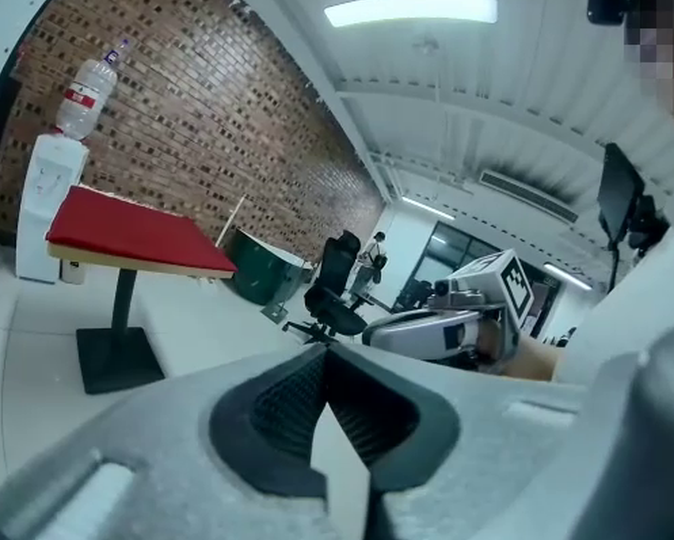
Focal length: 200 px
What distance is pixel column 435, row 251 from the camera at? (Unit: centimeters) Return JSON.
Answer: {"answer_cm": 465.0}
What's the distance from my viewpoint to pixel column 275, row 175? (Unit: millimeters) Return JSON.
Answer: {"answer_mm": 2110}
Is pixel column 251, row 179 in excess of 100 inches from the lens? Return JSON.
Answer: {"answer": false}
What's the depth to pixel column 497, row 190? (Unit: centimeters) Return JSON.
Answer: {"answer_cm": 216.8}
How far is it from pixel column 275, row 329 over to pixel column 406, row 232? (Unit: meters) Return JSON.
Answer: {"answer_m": 3.947}
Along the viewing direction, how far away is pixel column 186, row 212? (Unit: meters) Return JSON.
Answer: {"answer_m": 1.526}
